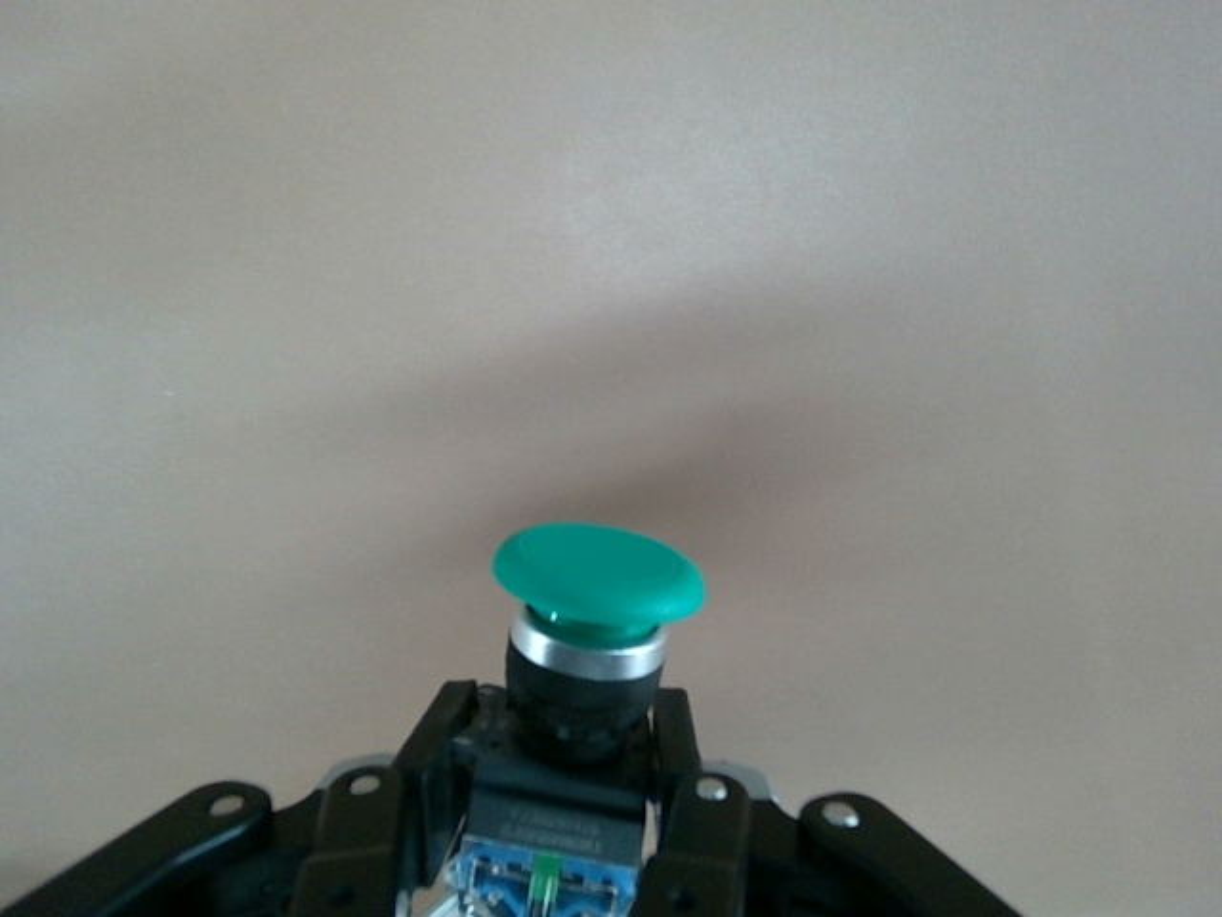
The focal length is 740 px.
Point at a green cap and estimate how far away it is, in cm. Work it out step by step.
Location: (600, 583)
Opposite edges: (493, 565), (699, 606)
Apparent size = sqrt((699 - 493)^2 + (606 - 565)^2) = 210 px
True size: about 3.9 cm
Distance = focal length * true size / apparent size = 740 * 3.9 / 210 = 13.7 cm
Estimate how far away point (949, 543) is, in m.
0.39
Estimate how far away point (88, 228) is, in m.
0.37
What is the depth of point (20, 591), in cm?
42.6
